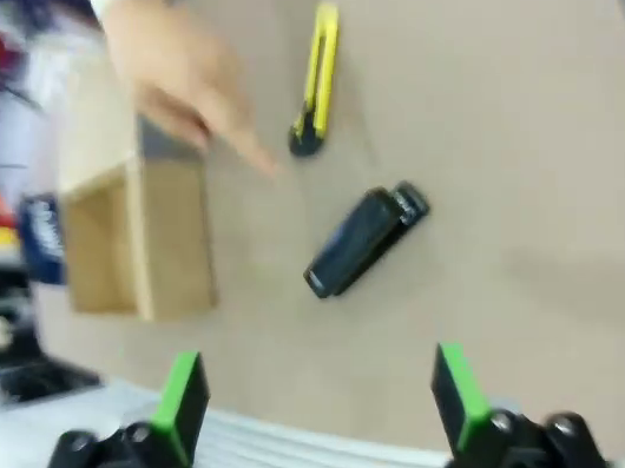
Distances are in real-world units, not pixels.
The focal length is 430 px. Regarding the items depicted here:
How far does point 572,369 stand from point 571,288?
0.203 ft

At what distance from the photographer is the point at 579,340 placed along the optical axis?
26.3 centimetres

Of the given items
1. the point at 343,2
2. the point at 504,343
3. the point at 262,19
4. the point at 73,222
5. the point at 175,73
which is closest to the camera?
the point at 175,73

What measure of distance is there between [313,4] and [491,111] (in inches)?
8.53

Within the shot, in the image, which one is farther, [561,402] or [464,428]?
[561,402]

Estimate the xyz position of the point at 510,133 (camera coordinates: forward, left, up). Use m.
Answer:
(0.289, -0.147, 0.074)

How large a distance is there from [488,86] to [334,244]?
175 mm

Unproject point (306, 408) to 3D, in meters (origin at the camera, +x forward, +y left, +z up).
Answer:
(0.418, 0.007, -0.181)

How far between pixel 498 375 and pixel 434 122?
207 millimetres

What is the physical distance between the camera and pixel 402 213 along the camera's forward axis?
30.7cm

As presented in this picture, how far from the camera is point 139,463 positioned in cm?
9.0

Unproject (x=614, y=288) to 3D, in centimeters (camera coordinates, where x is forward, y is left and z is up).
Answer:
(24.7, -21.3, -3.8)

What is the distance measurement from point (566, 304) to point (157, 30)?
0.356 metres

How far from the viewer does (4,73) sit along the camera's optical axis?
3.441 m

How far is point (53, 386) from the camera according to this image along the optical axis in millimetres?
2929

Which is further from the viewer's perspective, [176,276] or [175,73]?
[176,276]

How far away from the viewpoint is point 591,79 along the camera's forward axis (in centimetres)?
24.7

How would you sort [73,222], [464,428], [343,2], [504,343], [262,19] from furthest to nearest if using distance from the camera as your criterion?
[73,222], [262,19], [343,2], [504,343], [464,428]

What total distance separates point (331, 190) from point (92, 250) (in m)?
0.416

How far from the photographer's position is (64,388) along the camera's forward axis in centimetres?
294.7

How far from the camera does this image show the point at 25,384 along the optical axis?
9.272ft

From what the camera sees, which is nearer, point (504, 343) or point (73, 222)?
point (504, 343)

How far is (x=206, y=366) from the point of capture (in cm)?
51.0
